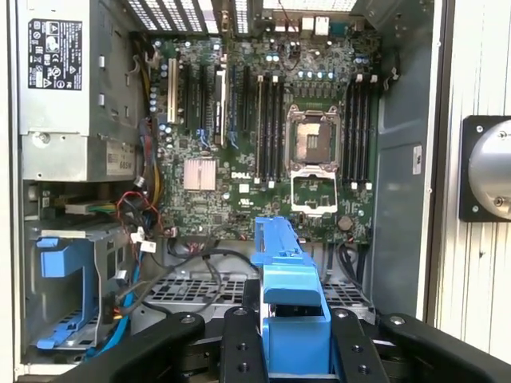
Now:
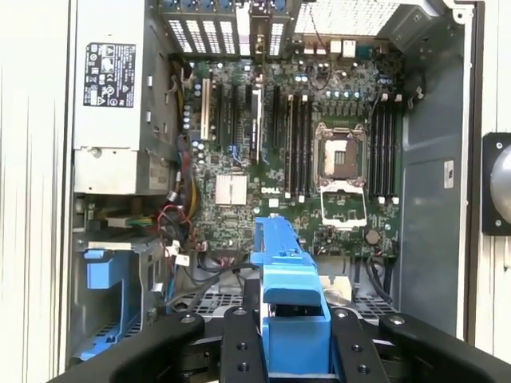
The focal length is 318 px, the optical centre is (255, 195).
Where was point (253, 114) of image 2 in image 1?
[217, 96]
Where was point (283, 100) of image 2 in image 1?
[254, 81]
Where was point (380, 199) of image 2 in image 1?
[353, 184]
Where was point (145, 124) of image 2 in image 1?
[97, 107]
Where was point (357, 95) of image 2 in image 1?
[331, 75]
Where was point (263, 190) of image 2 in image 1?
[234, 175]
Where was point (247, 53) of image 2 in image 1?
[215, 30]
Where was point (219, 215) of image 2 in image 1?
[188, 200]
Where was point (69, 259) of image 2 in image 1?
[20, 248]
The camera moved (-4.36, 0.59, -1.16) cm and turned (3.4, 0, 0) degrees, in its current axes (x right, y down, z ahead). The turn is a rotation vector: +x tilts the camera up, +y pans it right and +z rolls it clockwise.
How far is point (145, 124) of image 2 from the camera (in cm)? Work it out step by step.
Same point in image 1: (97, 107)
Lens distortion: small
Corrected for the turn = (97, 107) rotated by (-3.4, 0, 0) degrees = (99, 127)
Shift in x = 99 − 145 = -46 px
Pixels from centre = 99 − 255 = -156 px
Depth = (focal length × move right − pixels from centre × move ahead) ÷ shift = (318 × (-4.36) − (-156) × (-1.16)) ÷ (-46) = (-1386.48 − 180.96) ÷ (-46) = -1567.44 ÷ (-46) = 34.1 cm
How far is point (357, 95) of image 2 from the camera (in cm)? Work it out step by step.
Same point in image 1: (331, 75)
Lens distortion: small
Corrected for the turn = (331, 75) rotated by (-3.4, 0, 0) degrees = (329, 96)
Shift in x = 329 − 357 = -28 px
Pixels from centre = 329 − 255 = 74 px
Depth = (focal length × move right − pixels from centre × move ahead) ÷ shift = (318 × (-4.36) − 74 × (-1.16)) ÷ (-28) = (-1386.48 − (-85.84)) ÷ (-28) = -1300.64 ÷ (-28) = 46.5 cm
